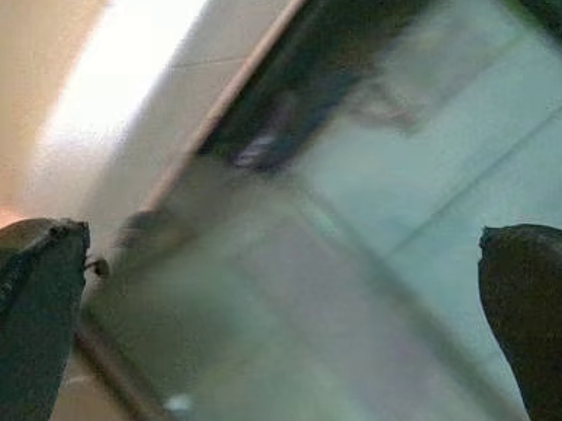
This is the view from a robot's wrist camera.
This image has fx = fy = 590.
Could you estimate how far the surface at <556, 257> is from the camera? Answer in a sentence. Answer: I'd estimate 3.3 inches.
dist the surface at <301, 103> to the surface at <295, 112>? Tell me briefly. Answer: About 0.7 inches apart.
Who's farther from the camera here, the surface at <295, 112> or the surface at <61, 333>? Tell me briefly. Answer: The surface at <295, 112>, I'd say.
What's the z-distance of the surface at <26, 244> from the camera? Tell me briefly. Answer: Looks like 3.0 inches.
